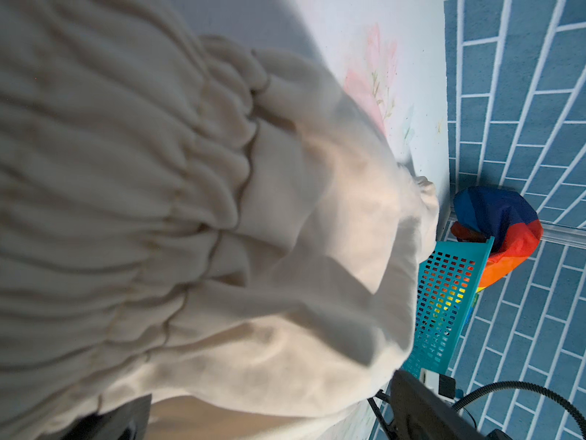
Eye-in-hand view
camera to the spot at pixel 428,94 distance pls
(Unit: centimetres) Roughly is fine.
32 centimetres.
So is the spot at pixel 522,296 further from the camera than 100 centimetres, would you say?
No.
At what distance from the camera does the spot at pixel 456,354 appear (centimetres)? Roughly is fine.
73 centimetres.
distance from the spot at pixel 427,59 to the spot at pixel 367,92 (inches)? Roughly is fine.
6 inches.
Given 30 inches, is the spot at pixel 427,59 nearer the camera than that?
Yes.
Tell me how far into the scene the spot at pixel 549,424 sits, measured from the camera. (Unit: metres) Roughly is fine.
0.61 metres.
